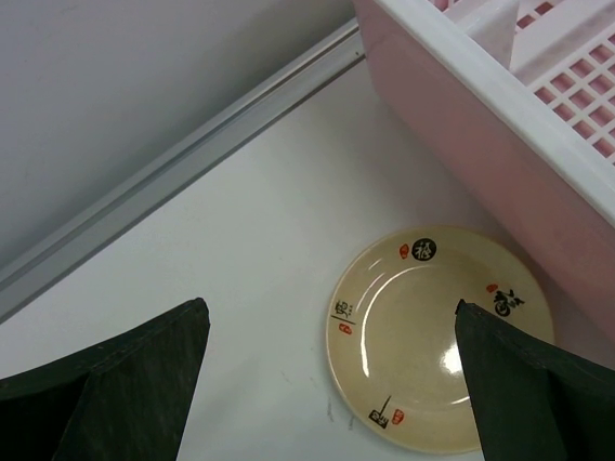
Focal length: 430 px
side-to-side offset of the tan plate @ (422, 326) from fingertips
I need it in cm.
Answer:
Roughly 5.8 cm to the right.
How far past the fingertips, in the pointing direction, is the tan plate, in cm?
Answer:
Close to 7.3 cm.
